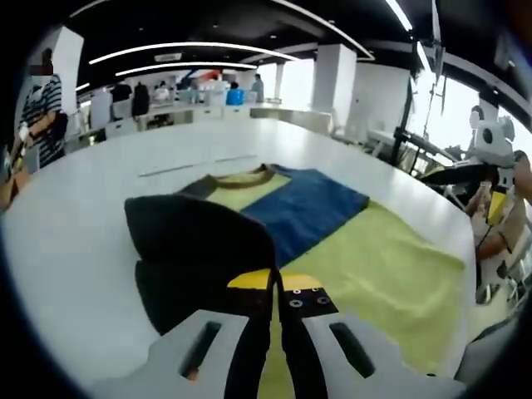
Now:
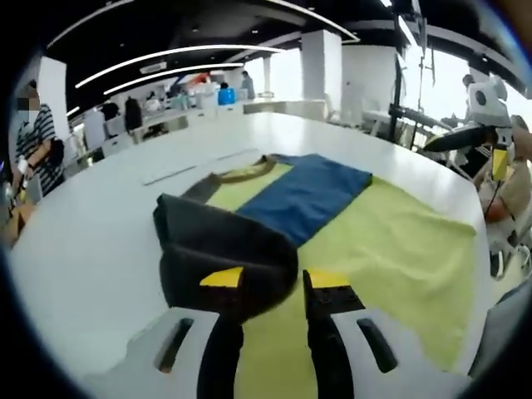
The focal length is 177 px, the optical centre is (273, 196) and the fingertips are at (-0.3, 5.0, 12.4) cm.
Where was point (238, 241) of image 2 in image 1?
[226, 249]
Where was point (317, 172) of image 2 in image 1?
[315, 189]
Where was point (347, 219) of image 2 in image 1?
[337, 240]
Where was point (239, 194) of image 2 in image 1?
[234, 201]
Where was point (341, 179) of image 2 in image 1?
[337, 198]
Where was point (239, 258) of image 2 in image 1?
[225, 267]
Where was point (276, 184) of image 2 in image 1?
[272, 195]
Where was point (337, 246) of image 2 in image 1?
[323, 268]
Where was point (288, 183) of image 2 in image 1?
[284, 196]
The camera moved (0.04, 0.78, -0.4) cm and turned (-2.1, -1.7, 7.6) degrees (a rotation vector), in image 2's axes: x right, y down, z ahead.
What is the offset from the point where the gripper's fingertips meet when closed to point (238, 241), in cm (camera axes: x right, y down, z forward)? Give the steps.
Same point in image 1: (226, 249)
Lens distortion: small
Corrected for the turn = (226, 249) rotated by (2.1, 1.7, -7.6) degrees = (239, 247)
Parallax in y = 247 - 241 = 6 px, too small to triangulate
Estimated depth ≈ 15.9 cm
Right of the camera ≈ -3.3 cm
Down from the camera ≈ 4.2 cm
Offset = (right, down, depth) - fingertips = (-3.3, 4.2, 15.9) - (-0.3, 5.0, 12.4) = (-3.0, -0.8, 3.5) cm
If I closed now, would that point be between the fingertips? no
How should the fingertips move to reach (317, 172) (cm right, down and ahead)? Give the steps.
Same point in image 1: (315, 189)
Lens distortion: small
Corrected for the turn = (315, 189) rotated by (2.1, 1.7, -7.6) degrees = (319, 177)
Parallax in y = 177 - 172 = 5 px, too small to triangulate
Estimated depth ≈ 29.9 cm
Right of the camera ≈ 7.8 cm
Down from the camera ≈ -4.2 cm
Offset = (right, down, depth) - fingertips = (7.8, -4.2, 29.9) - (-0.3, 5.0, 12.4) = (8.1, -9.2, 17.5) cm
If I closed now, would that point be between the fingertips? no
